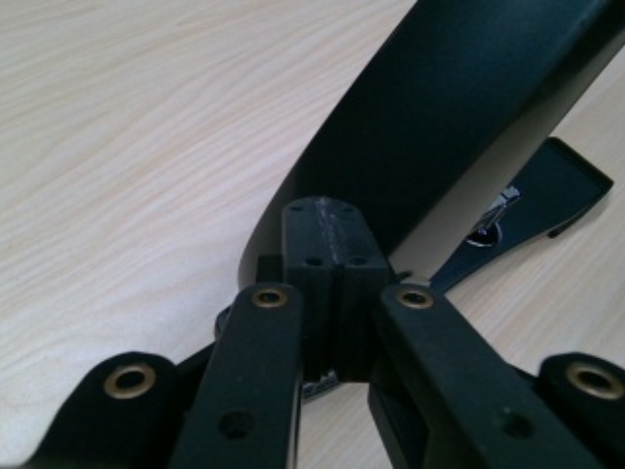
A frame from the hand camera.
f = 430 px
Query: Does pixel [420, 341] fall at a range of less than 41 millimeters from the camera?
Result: no
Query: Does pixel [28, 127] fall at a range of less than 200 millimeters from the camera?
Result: no
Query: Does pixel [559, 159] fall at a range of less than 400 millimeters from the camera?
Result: yes
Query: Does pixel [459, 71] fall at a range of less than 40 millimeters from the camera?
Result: no
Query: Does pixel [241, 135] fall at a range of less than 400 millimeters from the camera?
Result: yes
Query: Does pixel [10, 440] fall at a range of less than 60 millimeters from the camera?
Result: no
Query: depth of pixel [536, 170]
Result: 245 millimeters
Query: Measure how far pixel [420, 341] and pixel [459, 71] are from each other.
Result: 58 millimeters
